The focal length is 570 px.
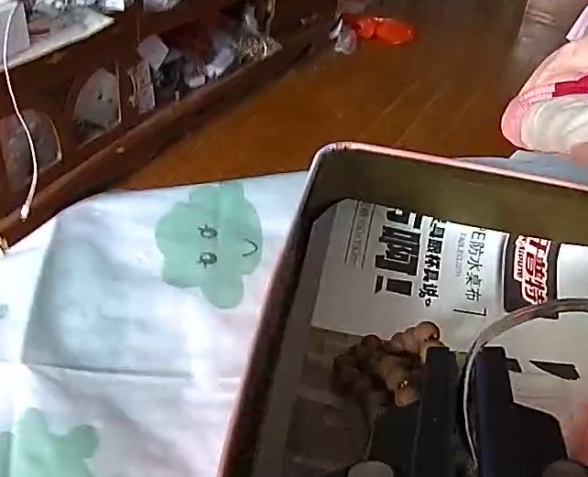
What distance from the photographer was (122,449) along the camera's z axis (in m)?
0.160

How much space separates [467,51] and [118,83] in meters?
1.522

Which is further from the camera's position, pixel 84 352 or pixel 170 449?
pixel 84 352

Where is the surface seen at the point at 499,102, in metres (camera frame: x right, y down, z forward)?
(0.694, -0.475, 1.804)

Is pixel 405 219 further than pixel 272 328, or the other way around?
pixel 405 219

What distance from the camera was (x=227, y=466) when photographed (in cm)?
11.8

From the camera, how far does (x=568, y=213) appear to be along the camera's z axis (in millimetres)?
202

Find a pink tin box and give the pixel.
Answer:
(288, 282)

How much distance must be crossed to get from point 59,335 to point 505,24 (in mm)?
2817

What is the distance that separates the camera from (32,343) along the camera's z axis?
0.181 meters

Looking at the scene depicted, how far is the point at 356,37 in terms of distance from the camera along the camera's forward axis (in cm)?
202.5

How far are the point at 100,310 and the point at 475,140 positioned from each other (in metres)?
1.532

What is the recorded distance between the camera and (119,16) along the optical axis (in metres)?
1.063

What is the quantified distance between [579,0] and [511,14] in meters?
0.381

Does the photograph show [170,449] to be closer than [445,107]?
Yes

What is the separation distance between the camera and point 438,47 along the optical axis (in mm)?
2137

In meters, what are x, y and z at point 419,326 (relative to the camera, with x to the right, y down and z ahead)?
(0.041, 0.029, 0.181)

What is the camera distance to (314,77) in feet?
5.891

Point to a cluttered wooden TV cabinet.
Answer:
[123, 62]

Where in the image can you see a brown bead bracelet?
[380,364]
